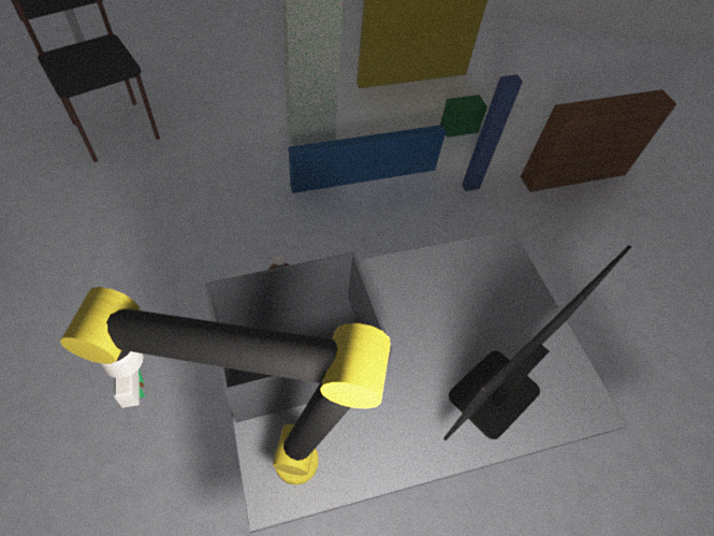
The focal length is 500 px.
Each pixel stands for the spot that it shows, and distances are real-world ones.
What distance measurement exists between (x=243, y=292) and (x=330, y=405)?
0.636m

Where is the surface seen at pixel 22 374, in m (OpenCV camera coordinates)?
(-1.458, 0.463, 2.092)

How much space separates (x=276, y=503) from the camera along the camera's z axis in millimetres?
1168

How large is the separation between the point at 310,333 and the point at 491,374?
52.0 centimetres

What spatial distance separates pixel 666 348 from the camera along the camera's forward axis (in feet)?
7.967

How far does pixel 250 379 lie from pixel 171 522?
90.8cm

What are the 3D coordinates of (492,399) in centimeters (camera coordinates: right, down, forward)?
(36.2, 35.2, 134.2)

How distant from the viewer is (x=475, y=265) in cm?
162.2

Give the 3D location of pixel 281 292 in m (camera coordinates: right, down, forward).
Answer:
(-0.211, 0.069, 1.381)

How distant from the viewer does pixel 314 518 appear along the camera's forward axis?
187.1 cm

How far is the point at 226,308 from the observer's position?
135.9 cm

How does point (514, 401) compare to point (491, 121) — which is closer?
point (514, 401)

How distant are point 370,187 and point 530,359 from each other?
191.0 centimetres

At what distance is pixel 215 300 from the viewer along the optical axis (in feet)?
4.297

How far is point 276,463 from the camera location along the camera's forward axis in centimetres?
108.6

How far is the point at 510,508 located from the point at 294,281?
1.330m

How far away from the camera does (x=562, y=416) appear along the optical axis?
1354 mm

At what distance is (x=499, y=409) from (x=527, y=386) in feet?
0.372

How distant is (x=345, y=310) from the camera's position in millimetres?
1484
